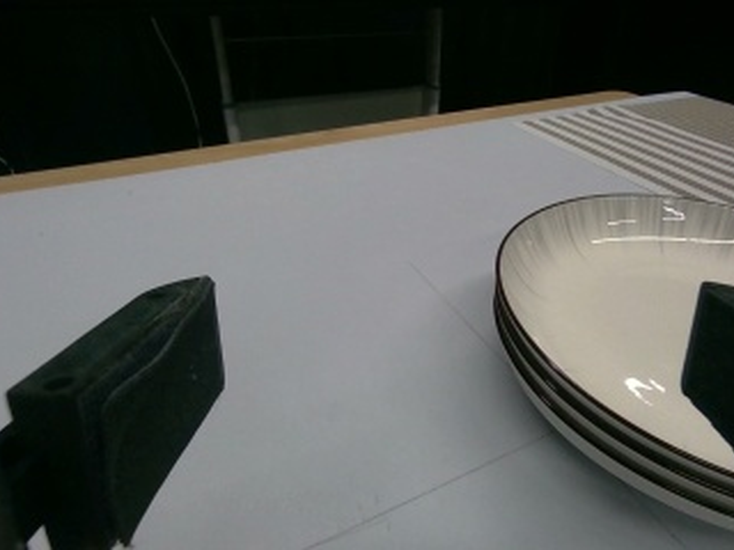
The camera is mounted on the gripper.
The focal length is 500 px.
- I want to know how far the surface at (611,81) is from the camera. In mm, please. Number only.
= 1312
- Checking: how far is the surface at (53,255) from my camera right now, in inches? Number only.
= 12.4
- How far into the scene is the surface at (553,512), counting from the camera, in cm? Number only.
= 16.9
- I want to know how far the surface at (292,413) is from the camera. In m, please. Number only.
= 0.209
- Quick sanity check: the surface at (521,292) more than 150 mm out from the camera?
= Yes.
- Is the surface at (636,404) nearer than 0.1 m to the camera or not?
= No.
